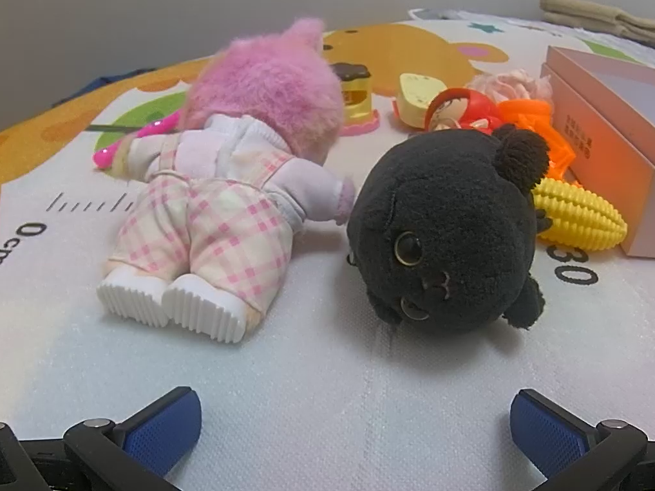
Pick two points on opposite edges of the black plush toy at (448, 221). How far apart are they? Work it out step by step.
Actual size ≈ 7.0 cm
Edges: (446, 130), (452, 332)
Apparent size = √((452 - 446)² + (332 - 130)²) = 202 px
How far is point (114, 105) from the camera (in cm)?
35.6
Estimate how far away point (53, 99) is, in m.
1.149
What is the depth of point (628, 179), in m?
0.216
